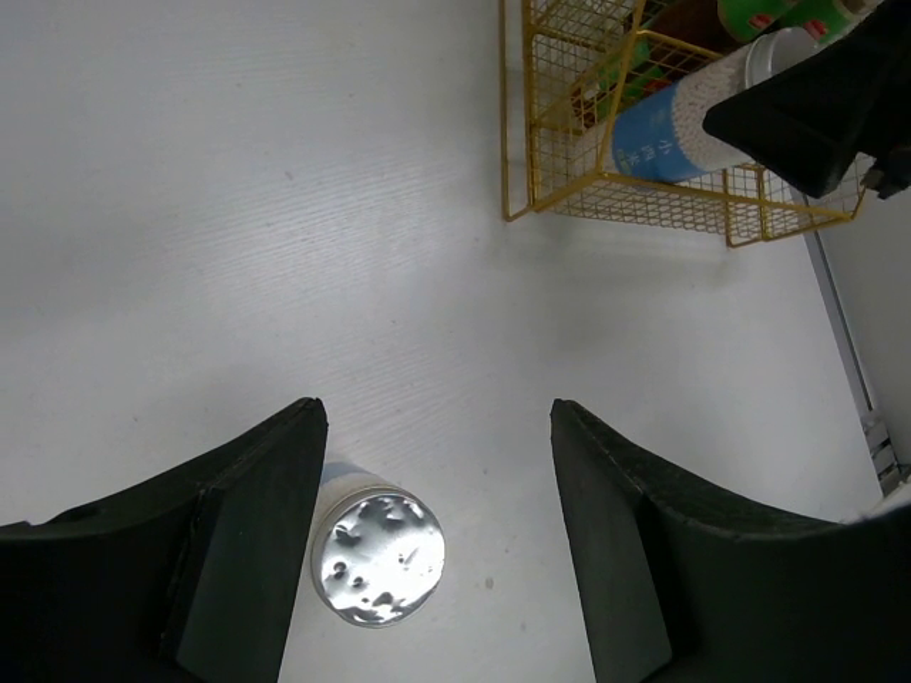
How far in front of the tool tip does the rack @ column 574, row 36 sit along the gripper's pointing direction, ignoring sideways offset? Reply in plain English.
Looking down the gripper's axis, the fingertips are behind the rack @ column 574, row 36 by 15.7 in.
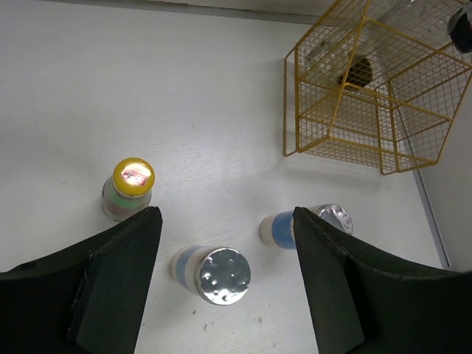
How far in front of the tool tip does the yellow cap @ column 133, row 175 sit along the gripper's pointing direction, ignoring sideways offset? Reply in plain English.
Looking down the gripper's axis, the fingertips are behind the yellow cap @ column 133, row 175 by 2.8 in.
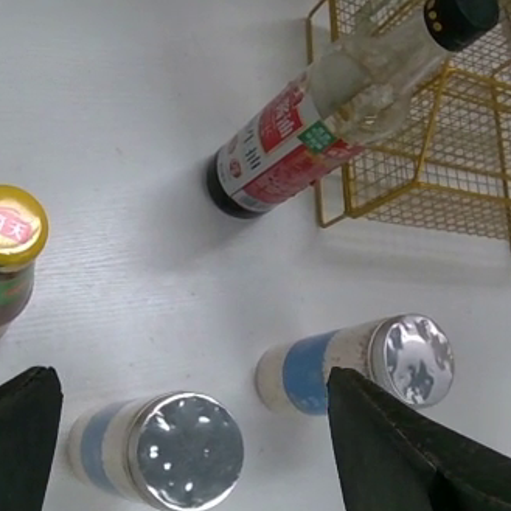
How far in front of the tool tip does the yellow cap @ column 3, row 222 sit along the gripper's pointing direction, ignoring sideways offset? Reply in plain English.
Looking down the gripper's axis, the fingertips are behind the yellow cap @ column 3, row 222 by 3.6 in.
